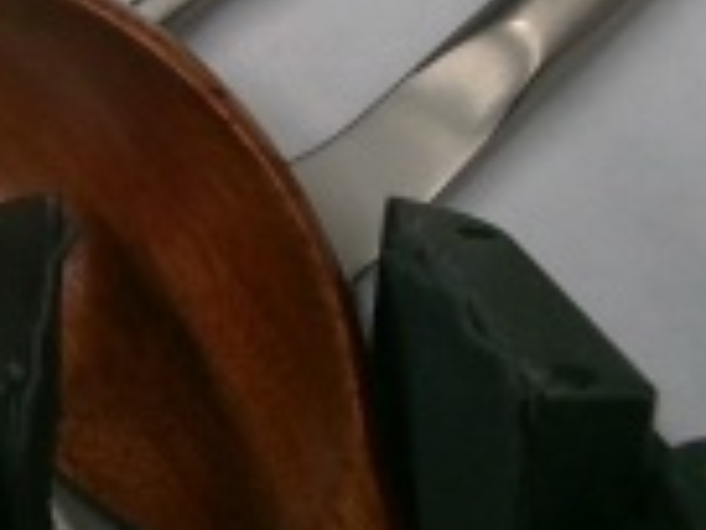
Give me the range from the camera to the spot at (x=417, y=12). Around 128mm.
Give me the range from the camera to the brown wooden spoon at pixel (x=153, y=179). Around 89mm.
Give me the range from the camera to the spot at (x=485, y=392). Around 74mm.
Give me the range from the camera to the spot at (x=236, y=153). Around 87mm.
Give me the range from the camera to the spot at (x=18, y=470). Around 65mm.
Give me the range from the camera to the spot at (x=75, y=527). Around 96mm.
